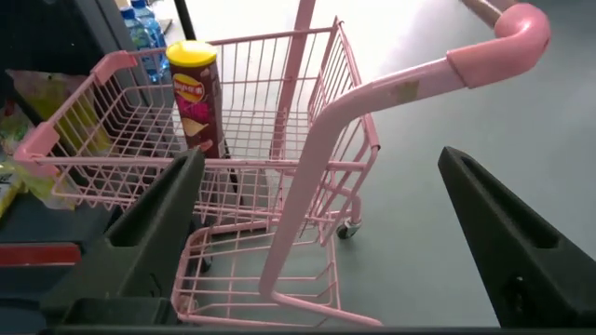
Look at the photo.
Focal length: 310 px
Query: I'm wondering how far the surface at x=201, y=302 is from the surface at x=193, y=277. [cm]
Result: 6.4 cm
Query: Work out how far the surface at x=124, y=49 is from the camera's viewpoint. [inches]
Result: 21.1 in
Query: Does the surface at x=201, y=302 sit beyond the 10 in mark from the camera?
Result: Yes
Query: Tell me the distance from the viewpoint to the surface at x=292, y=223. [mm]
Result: 330 mm
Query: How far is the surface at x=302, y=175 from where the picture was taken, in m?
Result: 0.275 m
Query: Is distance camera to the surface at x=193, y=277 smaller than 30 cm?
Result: No
